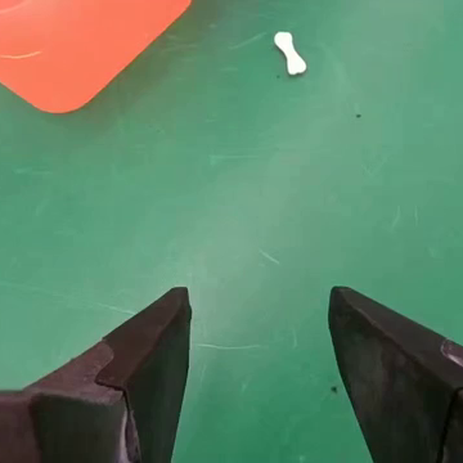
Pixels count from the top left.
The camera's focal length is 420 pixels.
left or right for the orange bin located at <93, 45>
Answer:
left
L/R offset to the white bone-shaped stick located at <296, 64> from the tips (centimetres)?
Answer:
2.9 cm right
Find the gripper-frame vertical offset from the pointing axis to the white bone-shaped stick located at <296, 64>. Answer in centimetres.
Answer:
6.6 cm up
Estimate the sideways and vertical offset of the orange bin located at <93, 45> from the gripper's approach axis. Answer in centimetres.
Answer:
7.0 cm left / 7.3 cm up
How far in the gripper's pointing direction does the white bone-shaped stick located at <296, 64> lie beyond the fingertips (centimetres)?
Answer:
14.0 cm
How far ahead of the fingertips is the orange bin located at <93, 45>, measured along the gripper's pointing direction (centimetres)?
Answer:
11.6 cm
